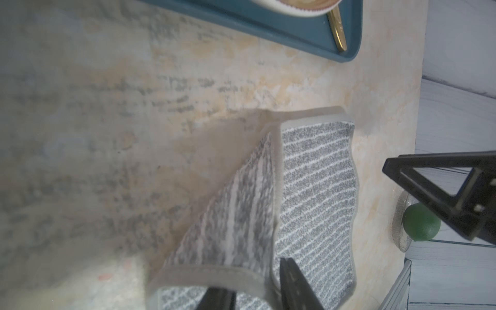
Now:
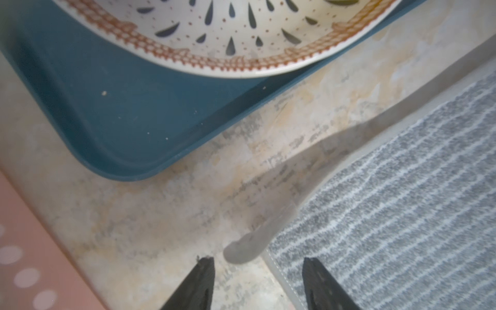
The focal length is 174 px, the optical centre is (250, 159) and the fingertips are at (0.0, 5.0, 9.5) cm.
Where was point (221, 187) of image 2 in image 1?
[84, 66]
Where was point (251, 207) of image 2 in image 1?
[123, 117]
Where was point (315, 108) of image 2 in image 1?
[232, 65]
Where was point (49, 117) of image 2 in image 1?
out of view
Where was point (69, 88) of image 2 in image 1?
out of view
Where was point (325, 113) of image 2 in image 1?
[239, 77]
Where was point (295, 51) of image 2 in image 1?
out of view
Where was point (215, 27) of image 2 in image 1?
out of view
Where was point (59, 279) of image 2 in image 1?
out of view
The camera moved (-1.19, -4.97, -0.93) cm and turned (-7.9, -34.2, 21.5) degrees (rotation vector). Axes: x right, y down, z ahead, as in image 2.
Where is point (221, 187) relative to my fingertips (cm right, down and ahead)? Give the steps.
Same point in image 1: (84, 66)
Lens distortion: small
Corrected for the turn = (84, 66) rotated by (7.9, 34.2, -21.5) degrees = (197, 103)
Shift in y = 103 - 187 = -84 px
Pixels from centre = 103 - 159 = -56 px
Depth = (focal length · move down - pixels from centre · move ahead) / shift = (174 · (-4.97) - (-56) · (-0.93)) / (-84) = (-864.78 - 52.08) / (-84) = -916.86 / (-84) = 10.9 cm
Right of the camera = (x - centre x) · depth / focal length = (221 - 250) · 10.9 / 174 = -1.8 cm
Down from the camera = (y - centre y) · depth / focal length = (187 - 159) · 10.9 / 174 = 1.8 cm
Offset = (right, down, depth) - fingertips = (-1.8, 1.8, 10.9) - (0.0, 5.0, 9.5) = (-1.8, -3.2, 1.4) cm
Would the fingertips close on that exact spot? no
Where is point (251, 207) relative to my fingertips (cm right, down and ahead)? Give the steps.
Same point in image 1: (123, 117)
Lens distortion: small
Corrected for the turn = (123, 117) rotated by (7.9, 34.2, -21.5) degrees = (232, 126)
Shift in y = 126 - 207 = -81 px
Pixels from centre = 126 - 159 = -33 px
Depth = (focal length · move down - pixels from centre · move ahead) / shift = (174 · (-4.97) - (-33) · (-0.93)) / (-81) = (-864.78 - 30.69) / (-81) = -895.47 / (-81) = 11.1 cm
Right of the camera ≈ 0.0 cm
Down from the camera ≈ 2.9 cm
Offset = (right, down, depth) - fingertips = (0.0, 2.9, 11.1) - (0.0, 5.0, 9.5) = (0.0, -2.1, 1.6) cm
Would the fingertips close on that exact spot? no
